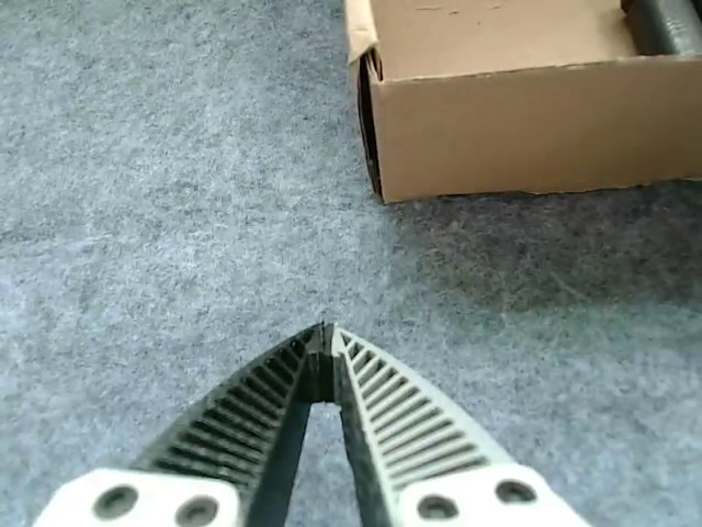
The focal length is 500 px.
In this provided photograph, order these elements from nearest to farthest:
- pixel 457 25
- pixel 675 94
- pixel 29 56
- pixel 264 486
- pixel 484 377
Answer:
pixel 264 486
pixel 675 94
pixel 484 377
pixel 457 25
pixel 29 56

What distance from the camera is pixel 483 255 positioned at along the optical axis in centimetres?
14.8

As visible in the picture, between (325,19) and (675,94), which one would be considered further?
(325,19)

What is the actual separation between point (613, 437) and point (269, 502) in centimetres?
9.3

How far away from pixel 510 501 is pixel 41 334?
14.3cm

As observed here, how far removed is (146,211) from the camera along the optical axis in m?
0.167

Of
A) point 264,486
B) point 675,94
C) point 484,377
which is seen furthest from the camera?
point 484,377

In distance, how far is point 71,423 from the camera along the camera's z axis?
0.470 feet

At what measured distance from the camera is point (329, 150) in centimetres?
16.9

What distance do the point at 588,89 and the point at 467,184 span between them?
4.5 cm

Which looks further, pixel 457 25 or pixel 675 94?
pixel 457 25

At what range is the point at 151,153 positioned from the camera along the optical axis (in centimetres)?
17.6

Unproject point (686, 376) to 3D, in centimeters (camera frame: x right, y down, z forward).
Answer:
(9.1, 3.1, 13.1)

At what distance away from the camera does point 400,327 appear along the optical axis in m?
0.143

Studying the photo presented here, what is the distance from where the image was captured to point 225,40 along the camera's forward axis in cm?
19.2

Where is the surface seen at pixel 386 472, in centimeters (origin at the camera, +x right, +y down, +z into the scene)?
(0.7, 3.5, 8.1)

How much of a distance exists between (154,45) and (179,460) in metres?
0.168

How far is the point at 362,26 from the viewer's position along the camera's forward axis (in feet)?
0.348

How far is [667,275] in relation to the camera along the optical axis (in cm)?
14.1

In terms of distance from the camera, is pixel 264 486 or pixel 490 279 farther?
pixel 490 279

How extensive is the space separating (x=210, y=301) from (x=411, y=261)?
0.206 ft

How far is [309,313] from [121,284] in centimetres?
6.2

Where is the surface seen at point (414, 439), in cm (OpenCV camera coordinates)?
(1.3, 3.2, 8.8)
